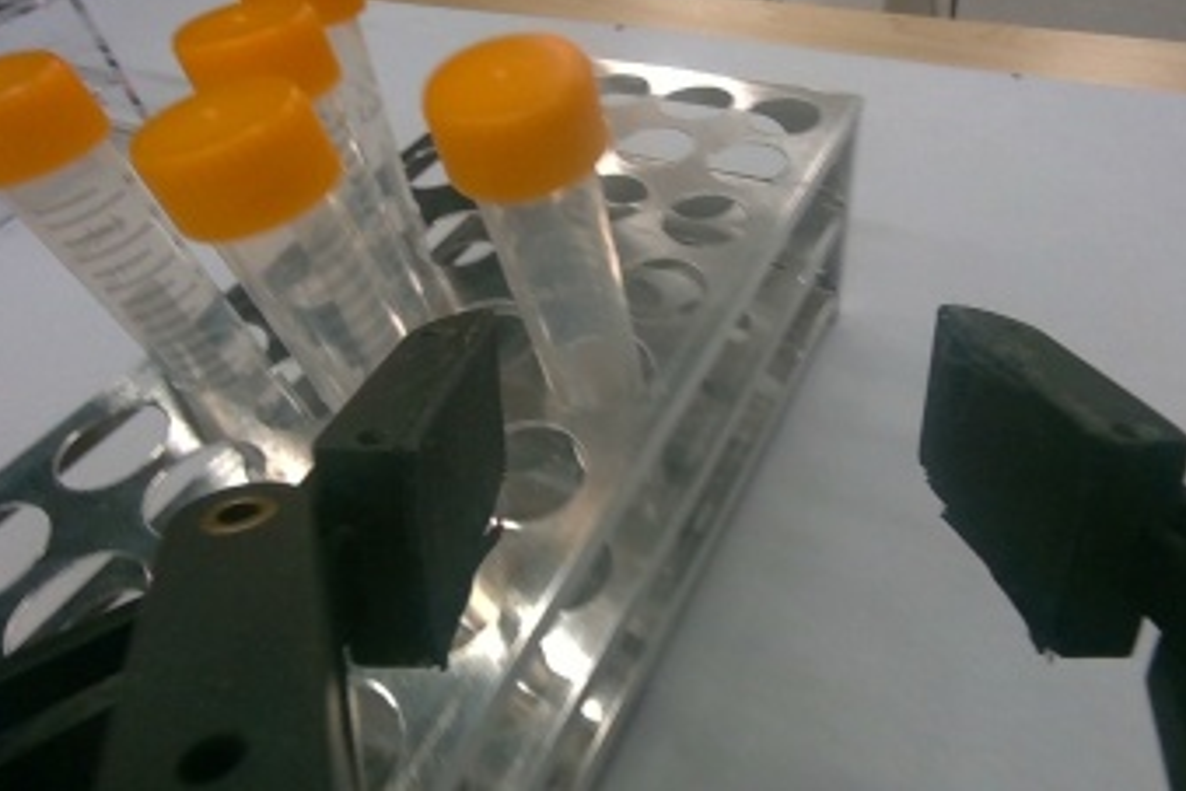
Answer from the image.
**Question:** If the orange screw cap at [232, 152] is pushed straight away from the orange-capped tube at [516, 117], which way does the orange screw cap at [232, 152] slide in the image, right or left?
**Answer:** left

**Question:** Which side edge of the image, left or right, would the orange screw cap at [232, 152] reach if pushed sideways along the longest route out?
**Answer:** right

